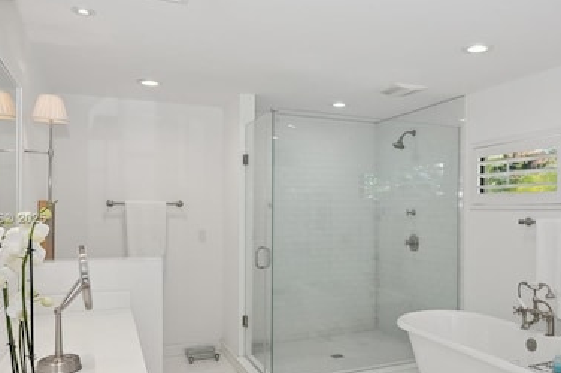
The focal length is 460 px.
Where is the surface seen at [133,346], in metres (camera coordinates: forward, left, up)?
(2.17, 0.67, -0.74)

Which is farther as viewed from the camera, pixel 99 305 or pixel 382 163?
pixel 382 163

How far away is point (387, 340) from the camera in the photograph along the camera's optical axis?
3964mm

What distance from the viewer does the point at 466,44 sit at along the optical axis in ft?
8.77

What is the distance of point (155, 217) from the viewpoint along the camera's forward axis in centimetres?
432

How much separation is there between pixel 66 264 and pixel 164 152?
1.72 meters

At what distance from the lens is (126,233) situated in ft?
14.2

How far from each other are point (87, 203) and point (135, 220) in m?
0.43

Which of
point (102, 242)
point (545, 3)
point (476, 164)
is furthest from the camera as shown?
point (102, 242)

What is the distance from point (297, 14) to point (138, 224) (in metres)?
2.61

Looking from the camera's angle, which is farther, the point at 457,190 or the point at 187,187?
the point at 187,187

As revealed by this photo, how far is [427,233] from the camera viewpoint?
3.95m

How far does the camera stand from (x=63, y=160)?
4241 millimetres

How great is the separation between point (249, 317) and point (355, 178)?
4.97ft

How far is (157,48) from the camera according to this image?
3.00 metres

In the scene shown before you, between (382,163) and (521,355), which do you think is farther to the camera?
(382,163)

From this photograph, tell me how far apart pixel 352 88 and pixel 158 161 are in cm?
194

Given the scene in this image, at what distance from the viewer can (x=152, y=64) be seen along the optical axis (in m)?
3.34

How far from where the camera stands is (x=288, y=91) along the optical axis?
3.94m

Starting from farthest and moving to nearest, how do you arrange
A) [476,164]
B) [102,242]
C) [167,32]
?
1. [102,242]
2. [476,164]
3. [167,32]

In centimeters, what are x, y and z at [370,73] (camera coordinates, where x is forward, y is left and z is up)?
(333, -66, 80)

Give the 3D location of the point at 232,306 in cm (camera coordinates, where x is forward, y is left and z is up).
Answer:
(422, 43, -110)

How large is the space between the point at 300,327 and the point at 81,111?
8.76 feet
